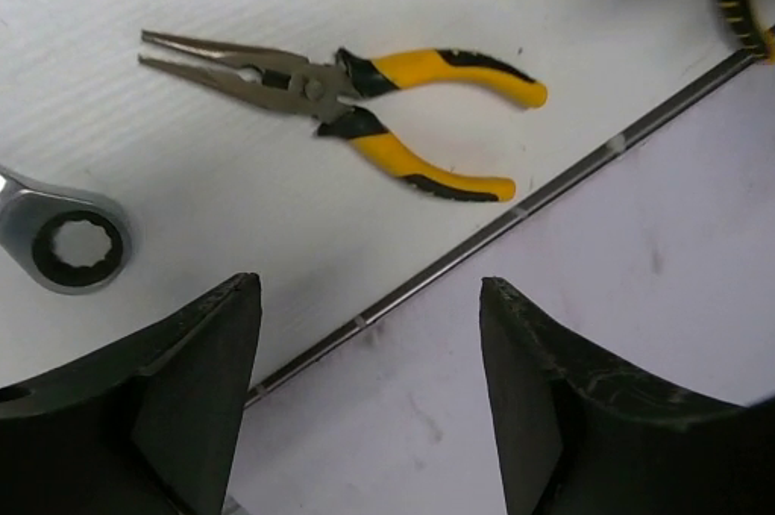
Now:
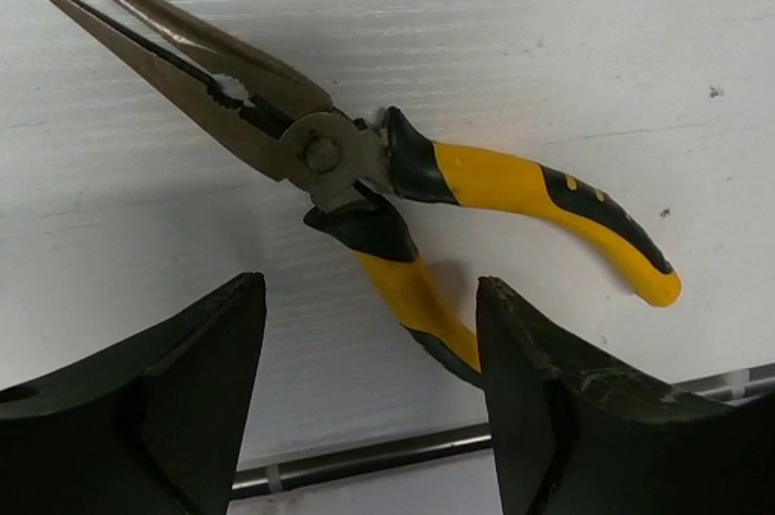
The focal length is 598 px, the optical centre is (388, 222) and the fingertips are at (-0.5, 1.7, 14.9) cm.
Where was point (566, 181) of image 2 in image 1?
[452, 52]
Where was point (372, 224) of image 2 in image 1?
[355, 120]
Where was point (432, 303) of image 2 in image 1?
[409, 154]
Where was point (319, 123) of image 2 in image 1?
[305, 71]
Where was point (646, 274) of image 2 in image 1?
[524, 89]
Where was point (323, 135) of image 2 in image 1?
[310, 77]
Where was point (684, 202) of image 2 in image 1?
[528, 40]
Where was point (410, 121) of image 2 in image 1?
[353, 53]
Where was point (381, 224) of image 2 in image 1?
[360, 118]
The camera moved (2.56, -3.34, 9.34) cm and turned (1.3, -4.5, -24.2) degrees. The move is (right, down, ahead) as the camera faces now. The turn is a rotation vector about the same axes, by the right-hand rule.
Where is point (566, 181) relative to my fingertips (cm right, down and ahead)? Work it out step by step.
Match in image 1: (452, 52)
Lens distortion: small
Corrected for the turn = (452, 52) rotated by (-1.3, 4.5, 24.2) degrees = (560, 115)
Parallax in y = 115 - 181 = -66 px
Pixels from centre = 115 - 222 = -107 px
Depth = (focal length * move down - pixels from centre * move ahead) / parallax = (598 * (-3.34) - (-107) * 9.34) / (-66) = (-1997.32 - (-999.38)) / (-66) = -997.94 / (-66) = 15.1 cm
Right of the camera = (x - centre x) * depth / focal length = (566 - 388) * 15.1 / 598 = 4.5 cm
Down from the camera = (y - centre y) * depth / focal length = (181 - 222) * 15.1 / 598 = -1.0 cm
From the fingertips = (right, down, depth) - fingertips = (4.5, -1.0, 15.1) - (-0.5, 1.7, 14.9) = (5.0, -2.7, 0.2) cm
Between the fingers? no
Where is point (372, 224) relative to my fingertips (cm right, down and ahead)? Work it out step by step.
Match in image 1: (355, 120)
Lens distortion: small
Corrected for the turn = (355, 120) rotated by (-1.3, 4.5, 24.2) degrees = (442, 139)
Parallax in y = 139 - 224 = -85 px
Pixels from centre = 139 - 222 = -83 px
Depth = (focal length * move down - pixels from centre * move ahead) / parallax = (598 * (-3.34) - (-83) * 9.34) / (-85) = (-1997.32 - (-775.22)) / (-85) = -1222.1 / (-85) = 14.4 cm
Right of the camera = (x - centre x) * depth / focal length = (372 - 388) * 14.4 / 598 = -0.4 cm
Down from the camera = (y - centre y) * depth / focal length = (224 - 222) * 14.4 / 598 = 0.0 cm
From the fingertips = (right, down, depth) - fingertips = (-0.4, 0.0, 14.4) - (-0.5, 1.7, 14.9) = (0.1, -1.7, -0.5) cm
Between the fingers? maybe
